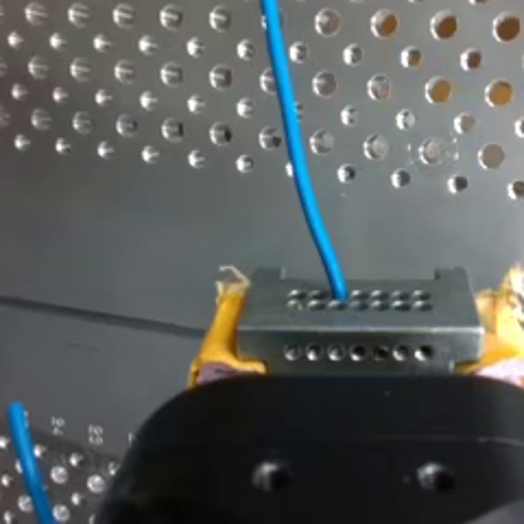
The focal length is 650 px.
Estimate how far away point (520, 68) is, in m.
0.21
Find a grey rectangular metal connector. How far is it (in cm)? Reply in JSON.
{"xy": [405, 328], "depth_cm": 11.3}
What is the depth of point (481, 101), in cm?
21.7
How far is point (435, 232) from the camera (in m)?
0.23
